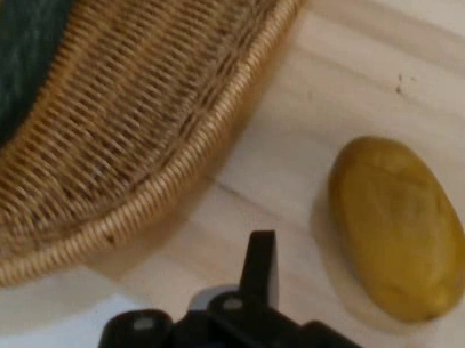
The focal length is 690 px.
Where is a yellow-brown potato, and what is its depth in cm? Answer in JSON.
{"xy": [393, 212], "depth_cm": 30.1}
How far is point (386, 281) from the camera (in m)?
0.30
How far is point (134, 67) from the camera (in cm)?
39.2
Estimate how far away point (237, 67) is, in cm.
31.2
